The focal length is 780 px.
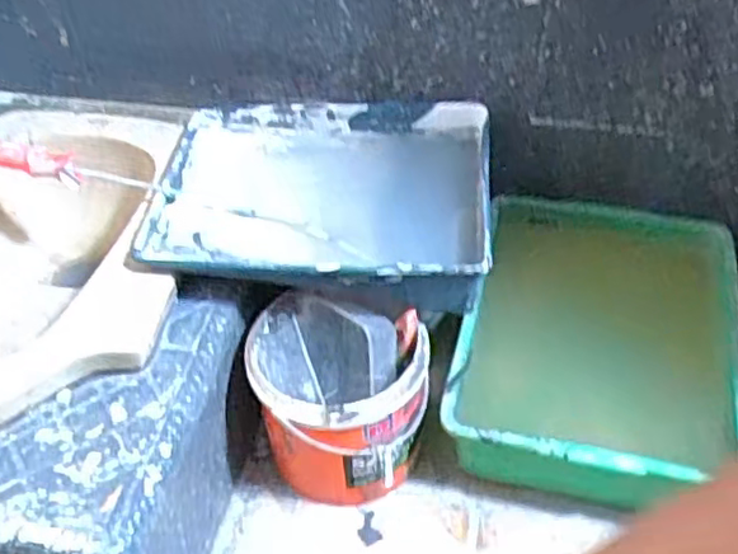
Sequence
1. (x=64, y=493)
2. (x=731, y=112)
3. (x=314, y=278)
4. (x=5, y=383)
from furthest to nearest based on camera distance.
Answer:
(x=731, y=112), (x=5, y=383), (x=314, y=278), (x=64, y=493)

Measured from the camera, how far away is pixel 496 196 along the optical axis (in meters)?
1.053

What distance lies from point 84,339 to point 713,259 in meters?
0.779

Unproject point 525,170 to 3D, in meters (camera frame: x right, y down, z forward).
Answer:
(0.210, -0.143, 1.050)

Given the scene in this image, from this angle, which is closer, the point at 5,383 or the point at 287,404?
the point at 287,404

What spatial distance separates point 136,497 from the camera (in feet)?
2.241

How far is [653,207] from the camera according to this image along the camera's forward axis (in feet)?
3.451

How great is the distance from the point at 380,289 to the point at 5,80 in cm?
69.5

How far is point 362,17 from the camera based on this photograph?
95.2cm

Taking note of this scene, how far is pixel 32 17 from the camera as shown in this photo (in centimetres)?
103.2

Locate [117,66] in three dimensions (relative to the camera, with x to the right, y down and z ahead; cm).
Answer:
(-34.7, -29.0, 108.0)

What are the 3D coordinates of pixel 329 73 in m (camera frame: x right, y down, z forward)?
(-0.051, -0.265, 1.017)

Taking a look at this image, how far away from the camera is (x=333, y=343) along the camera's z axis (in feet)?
2.972

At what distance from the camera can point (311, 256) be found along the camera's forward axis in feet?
2.686

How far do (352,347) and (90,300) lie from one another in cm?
29.8

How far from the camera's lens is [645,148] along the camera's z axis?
101.3cm

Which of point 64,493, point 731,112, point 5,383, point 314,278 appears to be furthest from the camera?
point 731,112

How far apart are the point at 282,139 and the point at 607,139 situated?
42.1 cm

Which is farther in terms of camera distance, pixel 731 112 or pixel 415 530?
pixel 731 112

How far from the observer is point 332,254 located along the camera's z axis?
82.2 cm

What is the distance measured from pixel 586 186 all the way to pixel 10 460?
764 mm

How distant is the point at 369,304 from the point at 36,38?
0.617 metres
